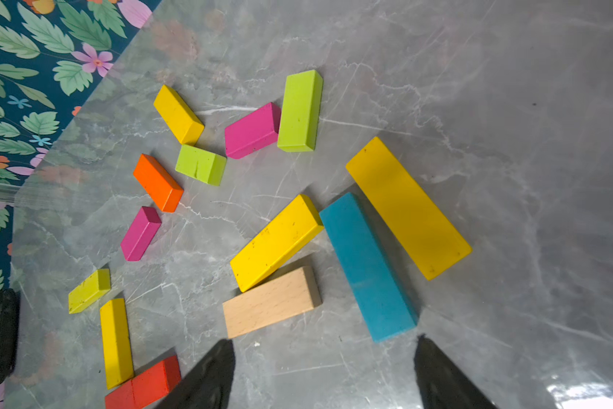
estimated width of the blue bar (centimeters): 3.0
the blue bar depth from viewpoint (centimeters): 16.1
